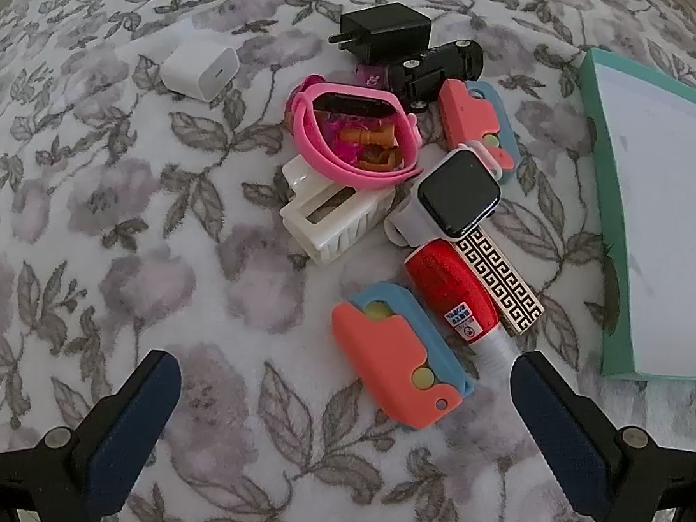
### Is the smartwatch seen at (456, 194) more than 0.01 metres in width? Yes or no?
yes

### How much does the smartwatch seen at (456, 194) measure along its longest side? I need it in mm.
66 millimetres end to end.

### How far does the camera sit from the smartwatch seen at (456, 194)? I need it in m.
Maybe 0.167 metres.

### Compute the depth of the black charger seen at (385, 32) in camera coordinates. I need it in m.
Looks like 0.221 metres.

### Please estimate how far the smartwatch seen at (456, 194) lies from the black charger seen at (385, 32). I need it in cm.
Roughly 12.5 centimetres in a straight line.

